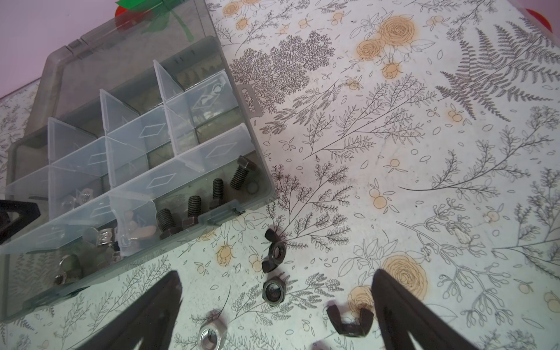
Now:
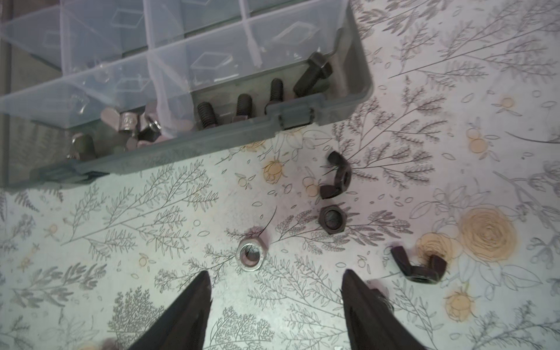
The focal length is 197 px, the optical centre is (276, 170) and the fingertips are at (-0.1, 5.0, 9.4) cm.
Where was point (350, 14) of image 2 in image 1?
[252, 132]
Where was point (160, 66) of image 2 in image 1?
[121, 196]
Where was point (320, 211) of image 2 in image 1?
[263, 286]
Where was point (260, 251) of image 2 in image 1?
[217, 334]
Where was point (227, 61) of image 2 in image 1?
[175, 177]
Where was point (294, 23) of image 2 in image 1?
[215, 147]
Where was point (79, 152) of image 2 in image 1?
[66, 270]
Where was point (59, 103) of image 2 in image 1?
[49, 235]
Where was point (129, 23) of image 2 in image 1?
[102, 159]
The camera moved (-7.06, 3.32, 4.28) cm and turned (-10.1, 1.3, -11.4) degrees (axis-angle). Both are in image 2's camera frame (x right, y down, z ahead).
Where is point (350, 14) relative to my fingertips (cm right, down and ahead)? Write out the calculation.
In image 1: (252, 132)
Lens distortion: small
Without the rotation = (252, 132) rotated by (10.1, -1.3, 11.4) degrees = (258, 90)
Parallax in x = 258 - 350 = -92 px
Pixels from centre = 258 - 276 = -18 px
Depth = (focal length * move right - pixels from centre * move ahead) / parallax = (197 * (-7.06) - (-18) * 4.28) / (-92) = (-1390.82 - (-77.04)) / (-92) = -1313.78 / (-92) = 14.3 cm
Right of the camera ~ 5.3 cm
Down from the camera ~ -10.6 cm
Offset = (right, down, depth) - fingertips = (5.3, -10.6, 14.3) - (-0.1, 5.0, 9.4) = (5.4, -15.6, 4.9) cm
Would the fingertips close on that exact spot? no
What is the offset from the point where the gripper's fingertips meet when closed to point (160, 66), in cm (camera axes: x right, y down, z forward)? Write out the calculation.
In image 1: (121, 196)
Lens distortion: small, but non-square pixels can throw off triangulation
Depth by eye ~ 15.1 cm
Right of the camera ~ -8.9 cm
Down from the camera ~ -7.5 cm
Offset = (right, down, depth) - fingertips = (-8.9, -7.5, 15.1) - (-0.1, 5.0, 9.4) = (-8.8, -12.5, 5.7) cm
Would the fingertips close on that exact spot? no
